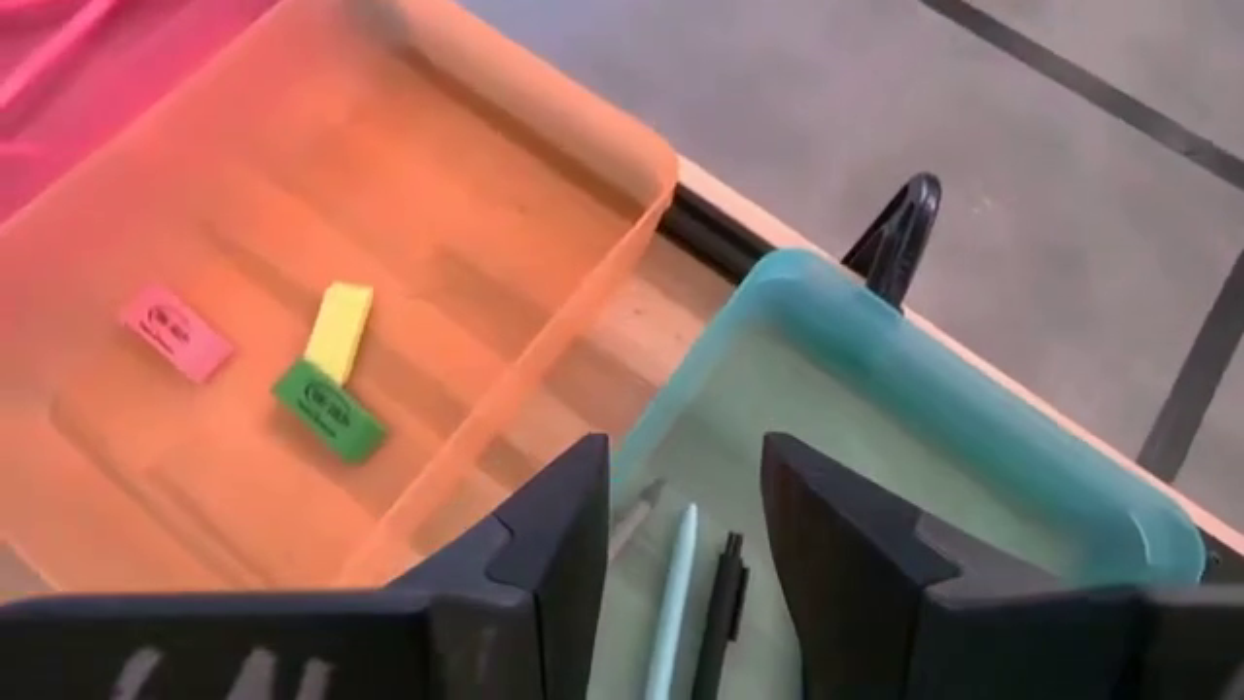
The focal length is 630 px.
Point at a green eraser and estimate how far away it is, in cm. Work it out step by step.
Location: (308, 391)
Edge pixels: (286, 371), (372, 450)
Apparent size = √((372 − 286)² + (450 − 371)²) = 117 px
True size ≈ 5.0 cm
Distance from the camera = focal length × true size ÷ apparent size = 630 × 5.0 ÷ 117 = 26.9 cm
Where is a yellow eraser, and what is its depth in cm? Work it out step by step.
Location: (331, 352)
Edge pixels: (324, 372), (353, 284)
Apparent size = √((353 − 324)² + (372 − 284)²) = 93 px
True size ≈ 4.4 cm
Distance from the camera = focal length × true size ÷ apparent size = 630 × 4.4 ÷ 93 = 29.8 cm
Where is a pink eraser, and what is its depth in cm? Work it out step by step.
Location: (158, 317)
Edge pixels: (136, 299), (218, 367)
Apparent size = √((218 − 136)² + (367 − 299)²) = 107 px
True size ≈ 5.0 cm
Distance from the camera = focal length × true size ÷ apparent size = 630 × 5.0 ÷ 107 = 29.4 cm
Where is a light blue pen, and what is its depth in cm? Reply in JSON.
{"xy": [685, 547], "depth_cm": 27.0}
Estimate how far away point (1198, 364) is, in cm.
126.3
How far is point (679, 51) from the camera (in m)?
1.424
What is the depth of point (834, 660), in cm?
7.7
